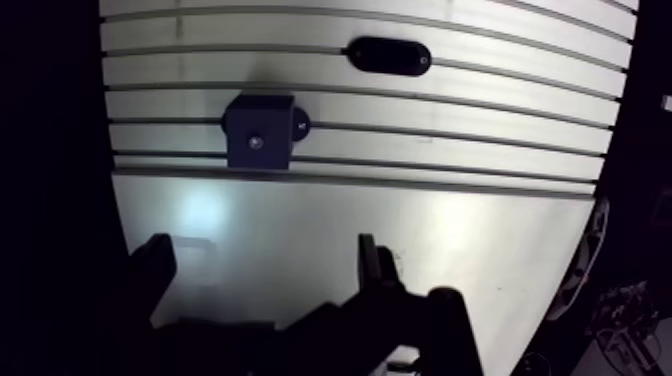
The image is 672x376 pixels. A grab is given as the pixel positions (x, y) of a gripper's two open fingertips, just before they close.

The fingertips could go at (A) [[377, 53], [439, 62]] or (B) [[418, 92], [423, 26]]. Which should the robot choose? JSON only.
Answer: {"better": "B", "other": "finger_hits_object"}

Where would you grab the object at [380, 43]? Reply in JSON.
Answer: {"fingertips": [[390, 85], [391, 26]]}

